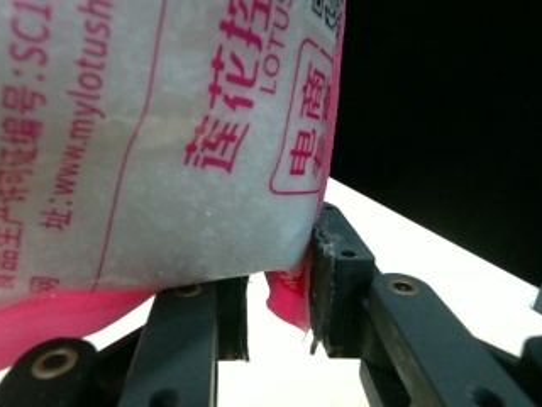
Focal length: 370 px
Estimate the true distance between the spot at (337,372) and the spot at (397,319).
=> 133 mm
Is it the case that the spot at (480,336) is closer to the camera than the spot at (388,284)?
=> nope
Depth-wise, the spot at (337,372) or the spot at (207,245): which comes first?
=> the spot at (207,245)
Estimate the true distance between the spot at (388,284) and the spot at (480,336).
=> 194 mm
